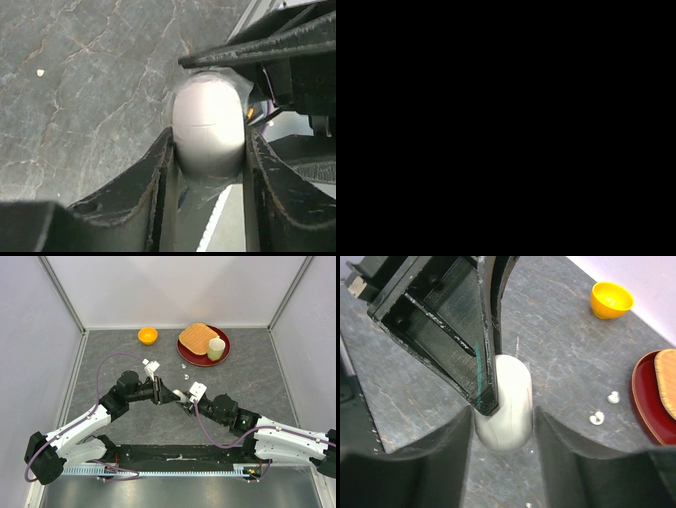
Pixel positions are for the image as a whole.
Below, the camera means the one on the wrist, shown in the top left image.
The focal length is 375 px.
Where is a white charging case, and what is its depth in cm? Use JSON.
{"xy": [208, 124], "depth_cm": 11.8}
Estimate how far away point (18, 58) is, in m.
0.321
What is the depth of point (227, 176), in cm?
12.5
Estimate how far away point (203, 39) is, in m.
0.535
